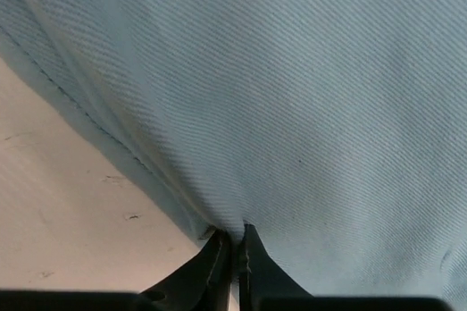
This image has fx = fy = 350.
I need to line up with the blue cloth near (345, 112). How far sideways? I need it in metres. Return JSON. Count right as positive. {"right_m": 0.041}
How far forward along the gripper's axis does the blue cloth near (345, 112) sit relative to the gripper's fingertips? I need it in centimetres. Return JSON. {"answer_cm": 2.3}
